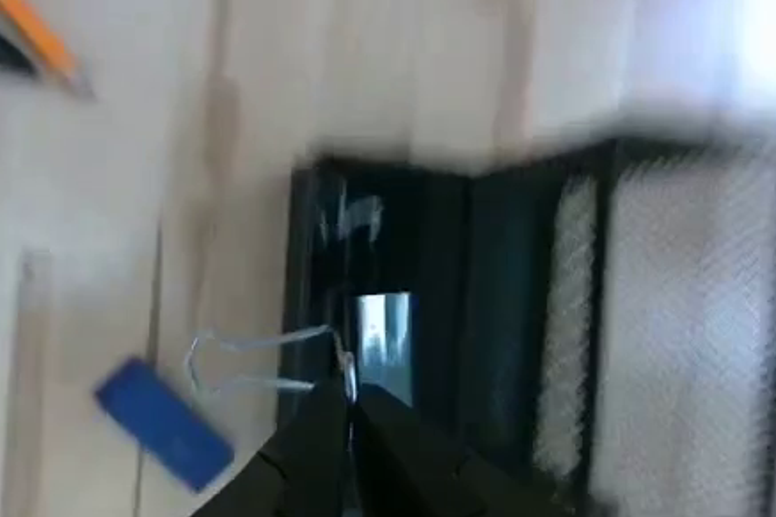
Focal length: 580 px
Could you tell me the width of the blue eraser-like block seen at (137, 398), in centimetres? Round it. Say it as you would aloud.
Two centimetres.
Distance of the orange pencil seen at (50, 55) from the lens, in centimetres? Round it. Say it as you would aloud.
Eighteen centimetres.
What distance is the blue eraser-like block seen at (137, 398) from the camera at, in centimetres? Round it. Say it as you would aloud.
Nineteen centimetres.
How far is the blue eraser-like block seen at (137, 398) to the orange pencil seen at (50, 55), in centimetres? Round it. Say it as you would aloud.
Eleven centimetres.
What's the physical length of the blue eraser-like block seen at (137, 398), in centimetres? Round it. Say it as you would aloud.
Five centimetres.
